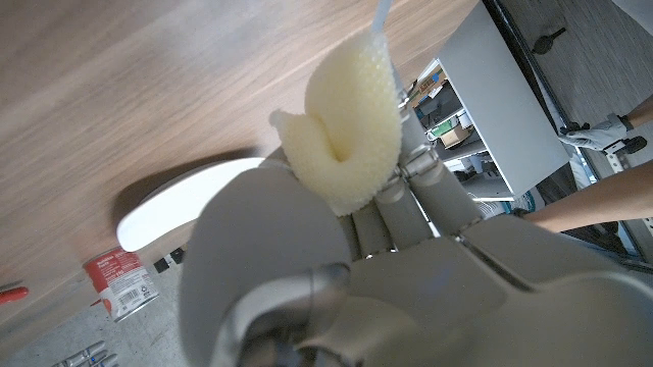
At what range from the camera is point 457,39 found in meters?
1.468

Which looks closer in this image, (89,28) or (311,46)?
(89,28)

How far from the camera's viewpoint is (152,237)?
368mm

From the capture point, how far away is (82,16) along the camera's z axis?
0.099 metres

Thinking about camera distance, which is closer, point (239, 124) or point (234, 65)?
point (234, 65)

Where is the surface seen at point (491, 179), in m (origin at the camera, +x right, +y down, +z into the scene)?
(1.356, -0.113, 1.873)

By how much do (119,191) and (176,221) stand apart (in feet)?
0.525

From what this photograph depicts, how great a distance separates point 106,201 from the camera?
240 mm

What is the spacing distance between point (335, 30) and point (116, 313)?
494 millimetres

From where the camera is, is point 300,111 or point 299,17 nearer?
point 299,17

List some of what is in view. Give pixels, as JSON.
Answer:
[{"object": "pale yellow sponge", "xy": [345, 133]}]

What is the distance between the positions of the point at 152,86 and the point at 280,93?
12.4cm

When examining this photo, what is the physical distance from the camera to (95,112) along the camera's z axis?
142mm

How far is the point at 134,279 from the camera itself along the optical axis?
0.382 meters

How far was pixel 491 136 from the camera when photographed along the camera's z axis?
1478mm

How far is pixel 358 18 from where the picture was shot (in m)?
0.214

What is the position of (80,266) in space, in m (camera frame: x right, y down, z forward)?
(-0.397, 0.106, 0.363)

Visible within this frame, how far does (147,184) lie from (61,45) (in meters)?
0.182
